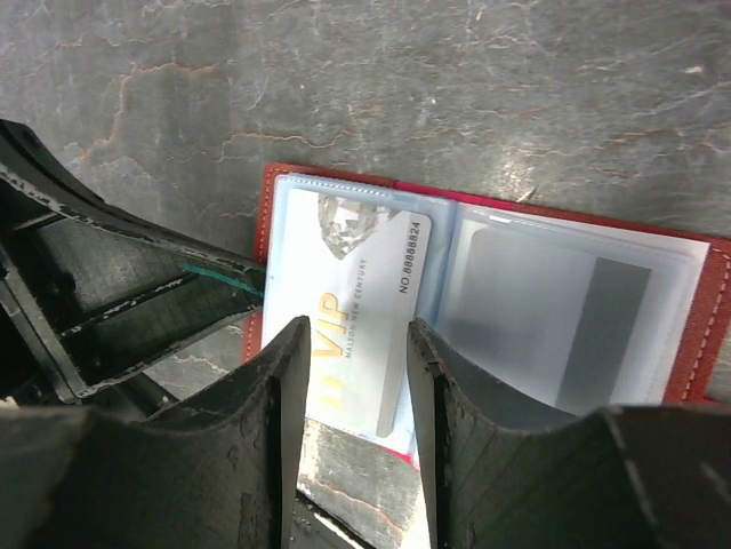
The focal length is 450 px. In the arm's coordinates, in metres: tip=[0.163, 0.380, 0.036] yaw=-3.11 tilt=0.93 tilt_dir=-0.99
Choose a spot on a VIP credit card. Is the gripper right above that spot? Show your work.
VIP credit card: at (351, 254)
Going straight down, the gripper lands at: (375, 322)
Error right in the picture ≈ -0.007 m
Error up in the picture ≈ 0.023 m
Picture right, in the arm's axes = (cos(yaw), sin(yaw)) = (cos(-3.11), sin(-3.11)) = (-1.000, -0.032)
Picture up, in the arm's axes = (-sin(yaw), cos(yaw)) = (0.032, -1.000)
Move = error right · picture right + error up · picture up = -0.007 · (-1.000, -0.032) + 0.023 · (0.032, -1.000) = (0.008, -0.023) m
Target = tip + move = (0.163, 0.380) + (0.008, -0.023) = (0.171, 0.357) m
Distance to move = √(0.008² + (-0.023)²) = 0.024 m
Lined up (within 0.02 m)? 0.024 ≥ 0.02, so no
